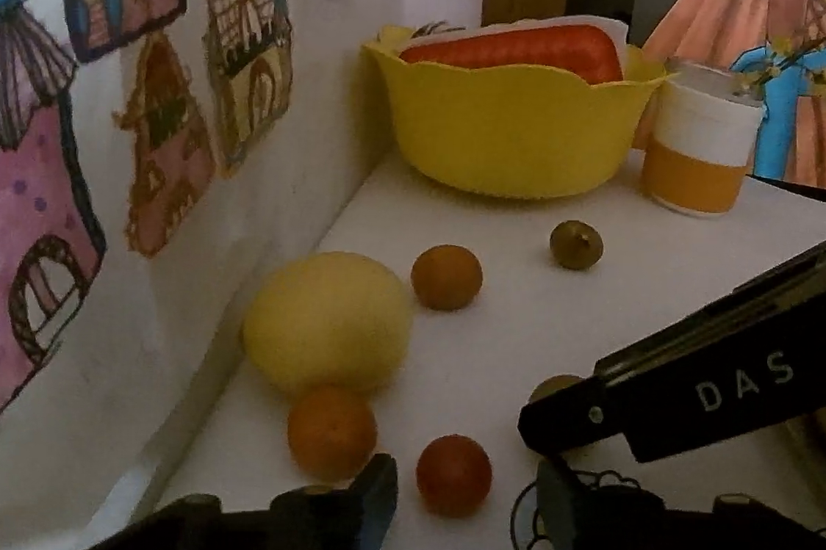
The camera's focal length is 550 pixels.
- Width of the small reddish-orange fruit greater than 6 centimetres? Write 1 for yes and 0 for no.
- 0
